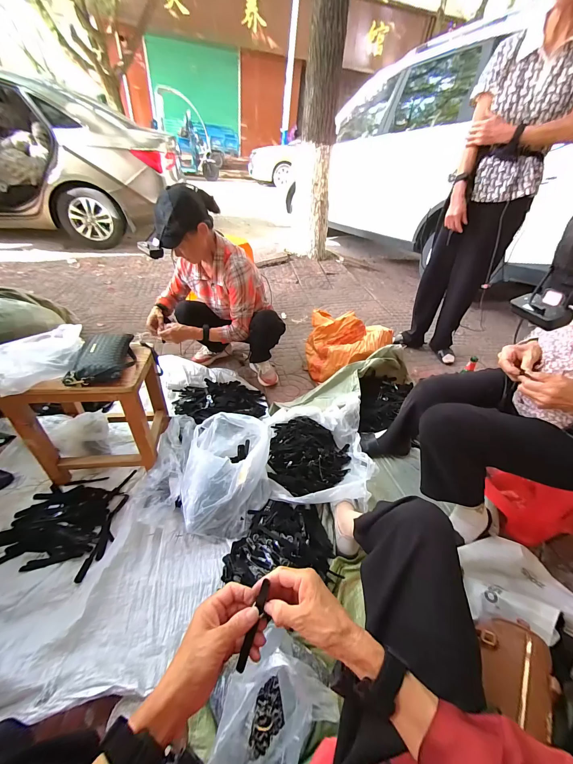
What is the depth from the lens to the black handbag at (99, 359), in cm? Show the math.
Edge pixels: (68, 371), (134, 363)
Real size across the line of sight ≈ 17.5 cm
Size in the image = √((134 − 68)² + (371 − 363)²) = 66 px
Focal length ≈ 280 px
Depth = focal length × real size / size in the image = 280 × 17.5 / 66 = 74.2 cm
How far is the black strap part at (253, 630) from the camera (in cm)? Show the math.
Edge pixels: (267, 578), (239, 673)
Real size across the line of sight ≈ 11.9 cm
Size in the image = √((267 − 239)² + (673 − 578)²) = 99 px
Depth = focal length × real size / size in the image = 280 × 11.9 / 99 = 33.7 cm
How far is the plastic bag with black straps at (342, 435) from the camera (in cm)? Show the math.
Edge pixels: (353, 391), (354, 502)
Real size across the line of sight ≈ 38.1 cm
Size in the image = √((354 − 353)² + (502 − 391)²) = 111 px
Depth = focal length × real size / size in the image = 280 × 38.1 / 111 = 96.1 cm
